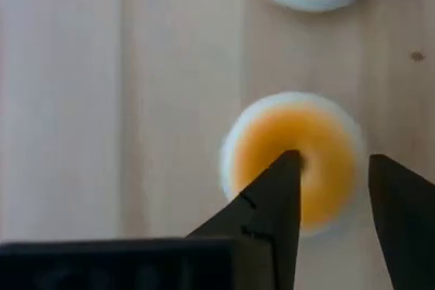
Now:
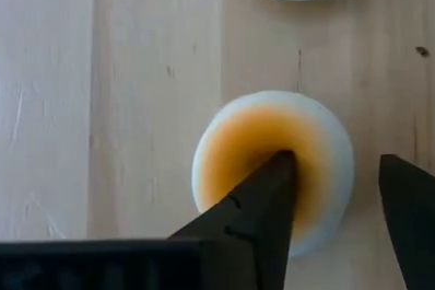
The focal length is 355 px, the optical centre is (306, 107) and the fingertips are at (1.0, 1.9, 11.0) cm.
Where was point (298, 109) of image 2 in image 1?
[317, 109]
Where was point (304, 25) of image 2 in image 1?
[316, 32]
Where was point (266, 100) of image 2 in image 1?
[287, 100]
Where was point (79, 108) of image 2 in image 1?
[107, 109]
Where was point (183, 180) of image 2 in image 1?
[211, 177]
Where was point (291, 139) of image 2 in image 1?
[312, 134]
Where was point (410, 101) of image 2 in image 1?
[409, 100]
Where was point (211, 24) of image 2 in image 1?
[232, 30]
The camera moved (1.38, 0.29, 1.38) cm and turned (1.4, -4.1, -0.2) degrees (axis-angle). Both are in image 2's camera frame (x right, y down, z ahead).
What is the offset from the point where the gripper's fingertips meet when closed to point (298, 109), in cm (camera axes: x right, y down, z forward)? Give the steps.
In image 1: (317, 109)
Lens distortion: small
With the camera's turn undone = (317, 109) rotated by (-1.4, 4.1, 0.2) degrees = (343, 118)
Disparity in x = 343 - 298 = 45 px
Pixels from centre = 343 - 306 = 37 px
Depth = (focal length · move right - pixels from centre · move ahead) / disparity = (355 · 1.38 - 37 · 1.38) / 45 = (489.9 - 51.06) / 45 = 438.84 / 45 = 9.8 cm
Right of the camera = (x - centre x) · depth / focal length = (298 - 306) · 9.8 / 355 = -0.2 cm
Down from the camera = (y - centre y) · depth / focal length = (109 - 107) · 9.8 / 355 = 0.1 cm
Offset = (right, down, depth) - fingertips = (-0.2, 0.1, 9.8) - (1.0, 1.9, 11.0) = (-1.2, -1.8, -1.2) cm
Between the fingers? no
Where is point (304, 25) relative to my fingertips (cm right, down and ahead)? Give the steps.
In image 1: (316, 32)
Lens distortion: small
With the camera's turn undone = (316, 32) rotated by (-1.4, 4.1, 0.2) degrees = (342, 41)
Disparity in x = 342 - 304 = 38 px
Pixels from centre = 342 - 306 = 36 px
Depth = (focal length · move right - pixels from centre · move ahead) / disparity = (355 · 1.38 - 36 · 1.38) / 38 = (489.9 - 49.68) / 38 = 440.22 / 38 = 11.6 cm
Right of the camera = (x - centre x) · depth / focal length = (304 - 306) · 11.6 / 355 = -0.1 cm
Down from the camera = (y - centre y) · depth / focal length = (25 - 107) · 11.6 / 355 = -2.7 cm
Offset = (right, down, depth) - fingertips = (-0.1, -2.7, 11.6) - (1.0, 1.9, 11.0) = (-1.1, -4.6, 0.6) cm
Between the fingers? no
